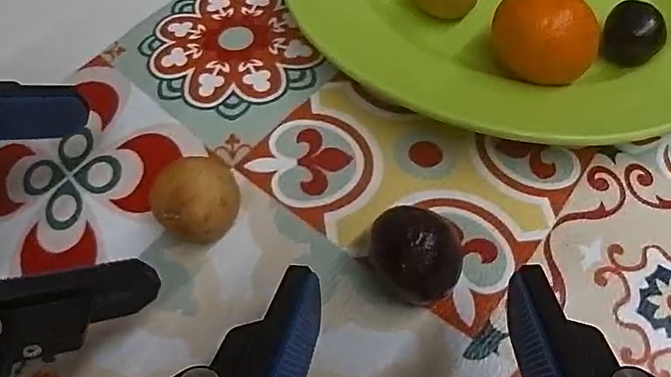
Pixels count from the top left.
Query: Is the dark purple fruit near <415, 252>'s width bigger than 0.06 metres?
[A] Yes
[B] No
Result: B
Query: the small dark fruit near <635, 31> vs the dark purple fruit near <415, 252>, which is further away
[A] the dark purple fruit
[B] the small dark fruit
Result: B
